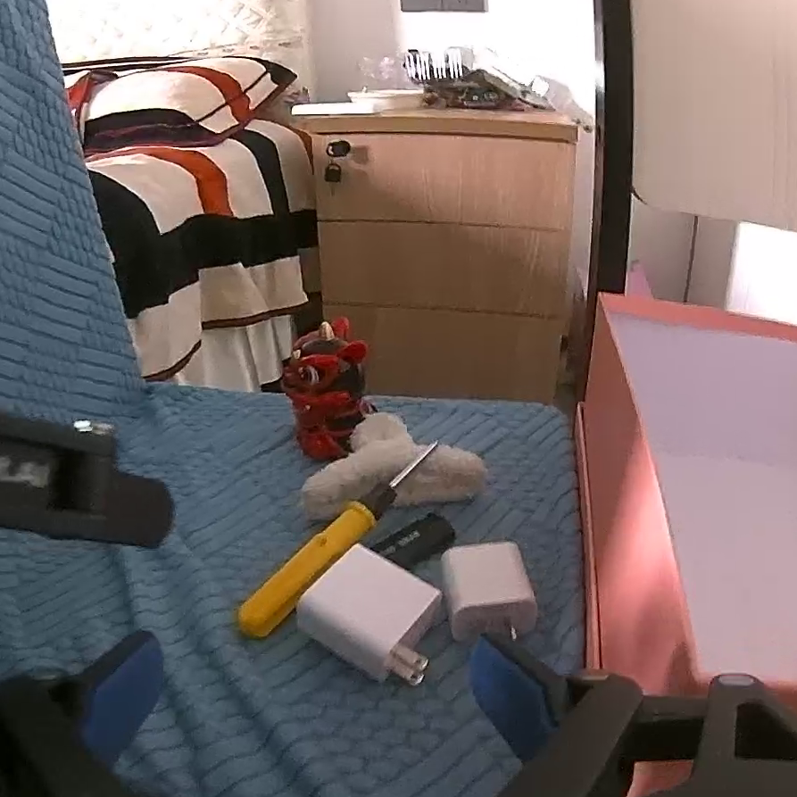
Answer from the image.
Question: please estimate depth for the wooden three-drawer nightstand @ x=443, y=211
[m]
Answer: around 0.956 m

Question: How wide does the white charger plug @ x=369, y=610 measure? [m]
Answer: around 0.057 m

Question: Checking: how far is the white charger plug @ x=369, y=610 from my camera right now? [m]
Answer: around 0.311 m

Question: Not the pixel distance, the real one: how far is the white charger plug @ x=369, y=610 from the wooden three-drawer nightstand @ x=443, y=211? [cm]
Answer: around 82.3 cm

